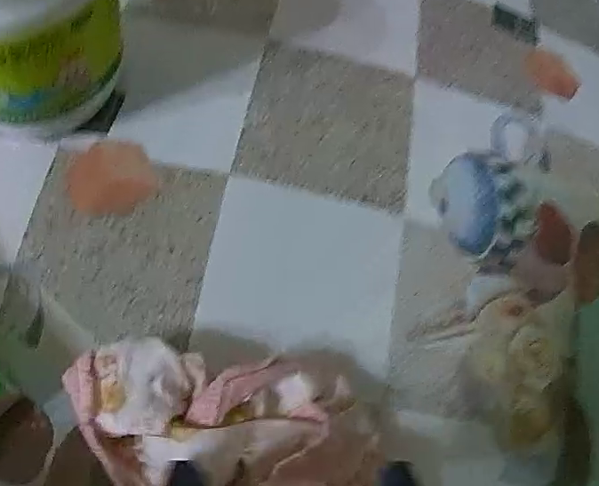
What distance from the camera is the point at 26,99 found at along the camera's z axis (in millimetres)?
151

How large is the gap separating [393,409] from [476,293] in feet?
0.17

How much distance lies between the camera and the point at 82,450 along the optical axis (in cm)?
14.2

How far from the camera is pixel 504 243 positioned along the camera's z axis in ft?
0.65

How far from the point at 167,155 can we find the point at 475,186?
11.5 cm

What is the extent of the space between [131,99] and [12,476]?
0.448ft

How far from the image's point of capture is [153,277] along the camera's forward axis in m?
0.17

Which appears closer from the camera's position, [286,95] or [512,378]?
[512,378]

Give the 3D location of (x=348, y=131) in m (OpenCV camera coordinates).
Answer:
(0.018, -0.043, 0.203)

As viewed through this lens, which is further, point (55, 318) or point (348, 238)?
point (348, 238)

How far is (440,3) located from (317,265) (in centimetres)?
15.6

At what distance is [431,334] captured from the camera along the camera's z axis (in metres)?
0.18

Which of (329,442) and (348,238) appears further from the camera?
(348,238)

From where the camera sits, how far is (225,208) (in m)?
0.18

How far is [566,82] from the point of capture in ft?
0.79

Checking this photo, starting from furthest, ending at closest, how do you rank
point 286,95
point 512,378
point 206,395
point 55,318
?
point 286,95, point 512,378, point 55,318, point 206,395

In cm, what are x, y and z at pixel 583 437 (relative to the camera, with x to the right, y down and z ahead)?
(9.8, 6.2, 15.9)

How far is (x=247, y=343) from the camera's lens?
0.16m

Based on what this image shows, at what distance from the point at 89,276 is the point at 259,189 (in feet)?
0.21

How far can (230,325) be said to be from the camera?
6.52 inches

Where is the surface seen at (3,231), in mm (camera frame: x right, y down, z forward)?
(-98, -7, 163)

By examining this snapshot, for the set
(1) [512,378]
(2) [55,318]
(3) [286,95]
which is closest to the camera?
(2) [55,318]

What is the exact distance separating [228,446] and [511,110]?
18.5 centimetres
